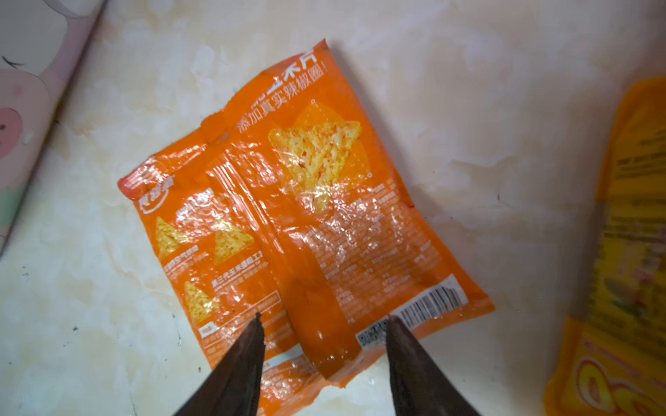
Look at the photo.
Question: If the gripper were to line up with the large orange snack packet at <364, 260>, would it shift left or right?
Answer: To center on the large orange snack packet at <364, 260>, the arm must translate right.

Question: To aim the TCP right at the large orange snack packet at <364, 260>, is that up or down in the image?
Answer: In the wrist camera frame, the gripper points at the large orange snack packet at <364, 260> by going up.

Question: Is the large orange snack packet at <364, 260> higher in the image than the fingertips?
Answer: Yes.

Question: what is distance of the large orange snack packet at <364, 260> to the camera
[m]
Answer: The large orange snack packet at <364, 260> is at a depth of 0.098 m.

